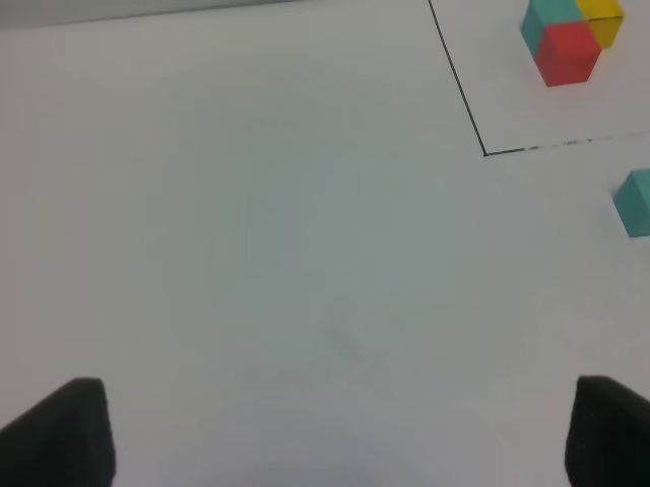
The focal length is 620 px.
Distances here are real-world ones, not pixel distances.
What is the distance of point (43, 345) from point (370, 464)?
253mm

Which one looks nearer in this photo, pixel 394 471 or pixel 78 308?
pixel 394 471

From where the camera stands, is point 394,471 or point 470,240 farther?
point 470,240

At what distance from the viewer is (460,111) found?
0.56 m

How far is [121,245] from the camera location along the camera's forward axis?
0.50 m

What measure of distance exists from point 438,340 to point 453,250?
7.7 centimetres

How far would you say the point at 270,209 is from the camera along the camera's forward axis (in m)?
0.51

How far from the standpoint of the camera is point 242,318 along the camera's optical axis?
46.3cm

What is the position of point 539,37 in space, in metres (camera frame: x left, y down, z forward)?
(-0.198, -0.187, 0.573)

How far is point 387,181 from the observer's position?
20.49 inches

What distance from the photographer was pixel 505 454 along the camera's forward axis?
40.2cm

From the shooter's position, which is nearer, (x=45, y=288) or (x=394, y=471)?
(x=394, y=471)

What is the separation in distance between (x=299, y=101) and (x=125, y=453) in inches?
13.03

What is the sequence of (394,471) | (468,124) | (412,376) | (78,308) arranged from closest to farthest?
(394,471)
(412,376)
(78,308)
(468,124)

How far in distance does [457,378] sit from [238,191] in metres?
0.23

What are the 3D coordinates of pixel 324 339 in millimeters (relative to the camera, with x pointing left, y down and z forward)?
(-1, 72, 450)

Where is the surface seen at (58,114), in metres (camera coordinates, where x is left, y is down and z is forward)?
(0.247, -0.117, 0.580)

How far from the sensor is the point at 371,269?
1.568 feet

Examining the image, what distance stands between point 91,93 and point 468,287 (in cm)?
39.4

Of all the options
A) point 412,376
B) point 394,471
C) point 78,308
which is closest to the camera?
point 394,471

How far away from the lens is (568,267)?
1.542ft

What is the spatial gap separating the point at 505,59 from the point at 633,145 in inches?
5.60

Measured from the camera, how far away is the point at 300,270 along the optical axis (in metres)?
0.48
